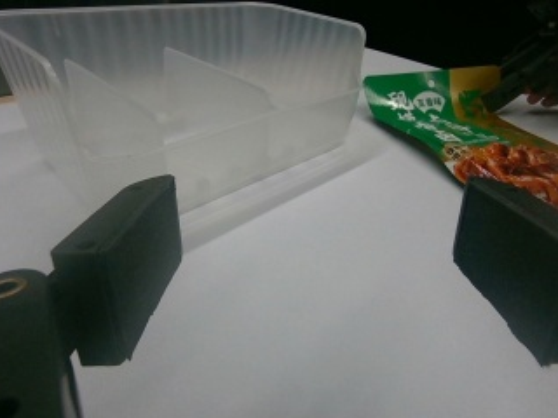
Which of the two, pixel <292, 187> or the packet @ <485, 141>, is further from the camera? packet @ <485, 141>
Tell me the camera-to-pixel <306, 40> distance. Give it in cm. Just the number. 33.2
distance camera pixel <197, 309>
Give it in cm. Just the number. 17.6
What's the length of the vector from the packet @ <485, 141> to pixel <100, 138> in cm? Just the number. 31.7
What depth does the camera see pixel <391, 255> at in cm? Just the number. 21.8
